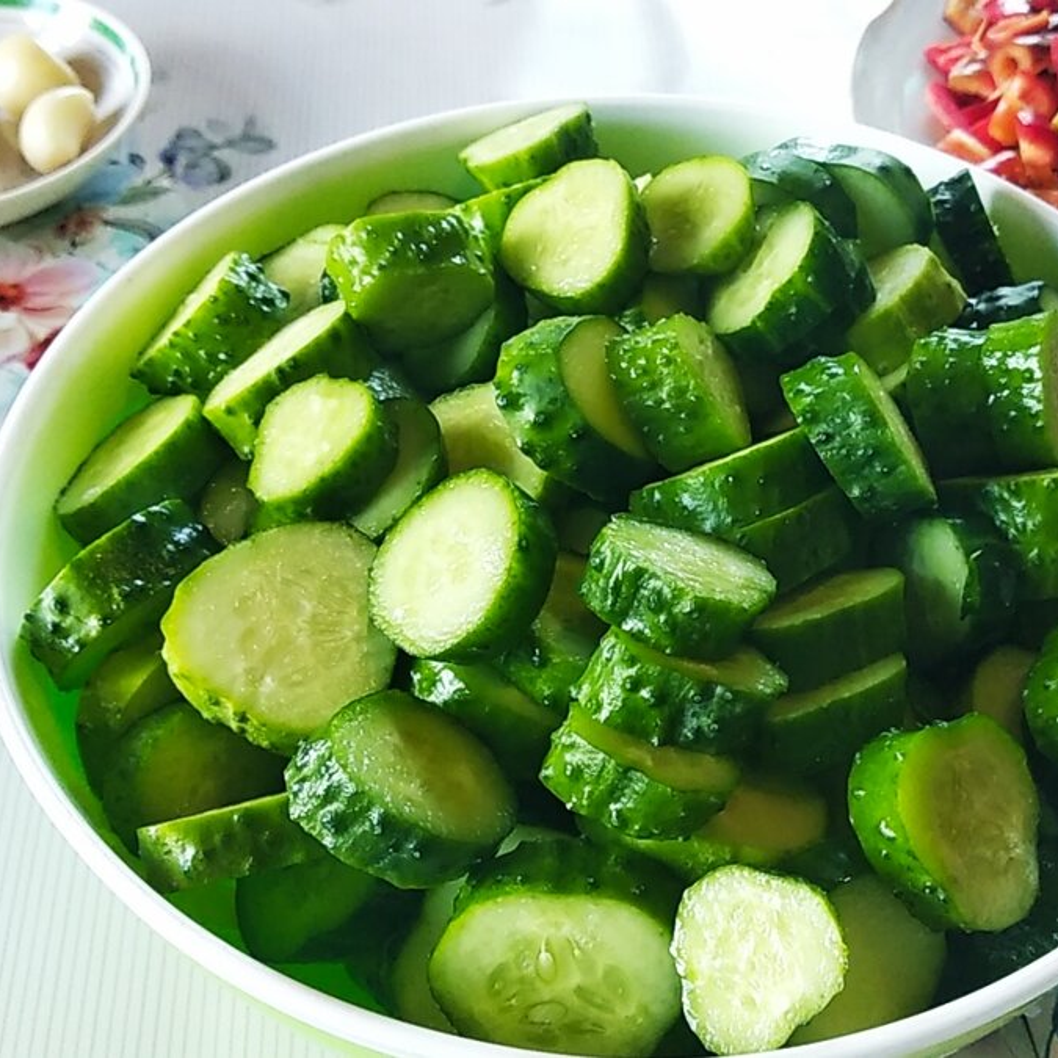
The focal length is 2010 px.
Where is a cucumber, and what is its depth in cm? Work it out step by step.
Pixel: (561, 953)
Edge pixels: (433, 949), (673, 963)
Span in the image = √((673 − 433)² + (963 − 949)²) = 240 px
Physical span ≈ 4.5 cm
Depth = focal length × physical span / span in the image = 2010 × 4.5 / 240 = 37.7 cm
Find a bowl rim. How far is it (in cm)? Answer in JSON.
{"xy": [420, 1036], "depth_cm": 35.7}
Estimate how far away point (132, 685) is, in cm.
42.0
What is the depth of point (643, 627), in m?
0.38
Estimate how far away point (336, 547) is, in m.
0.42
